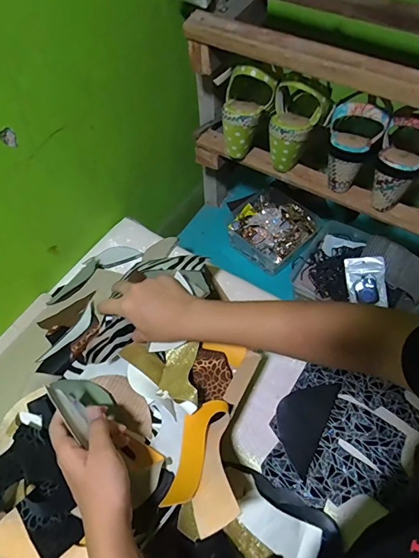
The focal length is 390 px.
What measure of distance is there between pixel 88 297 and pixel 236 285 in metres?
0.24

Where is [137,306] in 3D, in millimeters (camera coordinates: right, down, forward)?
(-82, 31, 446)

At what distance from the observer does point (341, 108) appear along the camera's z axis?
0.56 m

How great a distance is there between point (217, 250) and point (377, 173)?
40.2 centimetres

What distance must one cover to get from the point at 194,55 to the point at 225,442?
560 millimetres

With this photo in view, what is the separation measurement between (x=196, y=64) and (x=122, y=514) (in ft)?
1.92

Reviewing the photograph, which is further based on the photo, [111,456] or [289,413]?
[289,413]

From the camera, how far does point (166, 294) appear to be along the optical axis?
1.480 feet

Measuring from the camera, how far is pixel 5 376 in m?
0.54

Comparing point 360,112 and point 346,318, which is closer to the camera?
point 346,318

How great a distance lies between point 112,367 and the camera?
510mm

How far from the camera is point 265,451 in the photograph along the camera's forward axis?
540 millimetres

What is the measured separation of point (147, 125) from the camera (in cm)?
72.0

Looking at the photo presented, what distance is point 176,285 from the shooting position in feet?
1.53

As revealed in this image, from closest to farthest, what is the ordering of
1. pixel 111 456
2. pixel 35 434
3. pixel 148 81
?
pixel 111 456 < pixel 35 434 < pixel 148 81

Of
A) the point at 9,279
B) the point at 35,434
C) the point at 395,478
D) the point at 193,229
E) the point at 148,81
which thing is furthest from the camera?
the point at 193,229

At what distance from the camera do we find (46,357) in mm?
523

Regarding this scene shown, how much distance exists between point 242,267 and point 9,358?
47.7 centimetres

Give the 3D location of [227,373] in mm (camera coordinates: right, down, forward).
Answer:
(23, 118, 494)

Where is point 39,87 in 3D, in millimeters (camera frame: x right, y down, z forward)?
(-207, -233, 479)

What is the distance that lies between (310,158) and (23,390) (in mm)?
789

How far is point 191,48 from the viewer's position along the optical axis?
1.876 feet

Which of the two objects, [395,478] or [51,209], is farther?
[51,209]
